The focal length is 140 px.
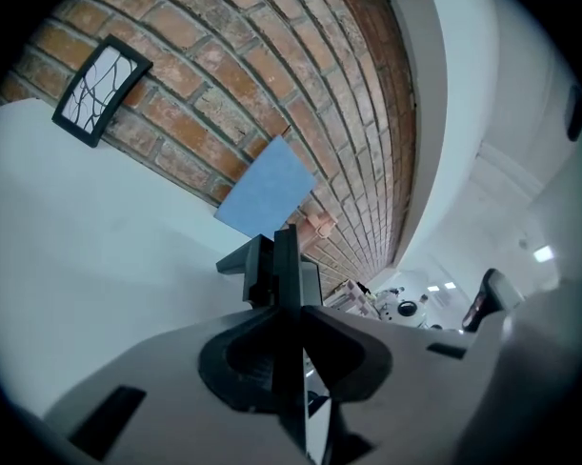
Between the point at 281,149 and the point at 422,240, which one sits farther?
the point at 422,240

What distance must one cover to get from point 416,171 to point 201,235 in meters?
0.891

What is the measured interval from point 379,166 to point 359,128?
0.658ft

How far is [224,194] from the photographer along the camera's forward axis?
297 millimetres

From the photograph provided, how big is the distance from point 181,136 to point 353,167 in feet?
1.483

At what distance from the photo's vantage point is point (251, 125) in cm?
22.8

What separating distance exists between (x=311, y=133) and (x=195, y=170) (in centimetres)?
25.7

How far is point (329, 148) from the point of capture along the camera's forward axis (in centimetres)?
33.1

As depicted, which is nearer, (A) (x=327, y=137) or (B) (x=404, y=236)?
(A) (x=327, y=137)

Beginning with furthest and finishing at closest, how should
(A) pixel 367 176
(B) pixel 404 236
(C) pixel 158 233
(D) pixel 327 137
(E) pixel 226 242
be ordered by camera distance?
(B) pixel 404 236 > (A) pixel 367 176 > (D) pixel 327 137 > (E) pixel 226 242 > (C) pixel 158 233

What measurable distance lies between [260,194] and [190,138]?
0.174m

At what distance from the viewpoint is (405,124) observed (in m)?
0.361

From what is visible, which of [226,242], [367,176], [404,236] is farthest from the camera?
[404,236]

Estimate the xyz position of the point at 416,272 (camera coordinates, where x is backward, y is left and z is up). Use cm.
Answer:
(-189.2, -208.2, -65.3)

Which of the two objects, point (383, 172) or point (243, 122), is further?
point (383, 172)

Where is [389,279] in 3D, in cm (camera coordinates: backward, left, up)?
(-200.7, -159.0, -76.3)

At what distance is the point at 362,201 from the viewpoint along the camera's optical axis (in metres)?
0.559

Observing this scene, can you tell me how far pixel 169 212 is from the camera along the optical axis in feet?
0.642

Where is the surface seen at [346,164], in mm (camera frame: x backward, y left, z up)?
(-390, -165, 204)

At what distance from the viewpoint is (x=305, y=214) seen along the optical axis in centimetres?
46.2

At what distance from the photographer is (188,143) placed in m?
0.198

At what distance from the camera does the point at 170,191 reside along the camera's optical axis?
215mm

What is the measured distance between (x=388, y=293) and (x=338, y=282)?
572mm
